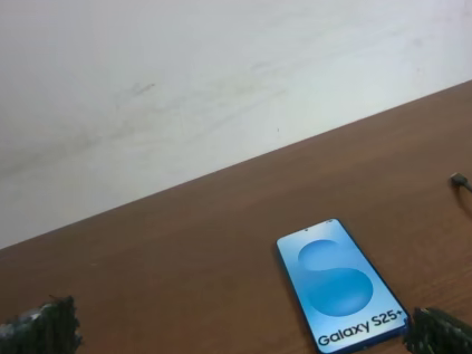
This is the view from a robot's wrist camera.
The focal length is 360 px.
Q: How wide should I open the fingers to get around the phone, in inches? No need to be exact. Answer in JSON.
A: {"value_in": 3}
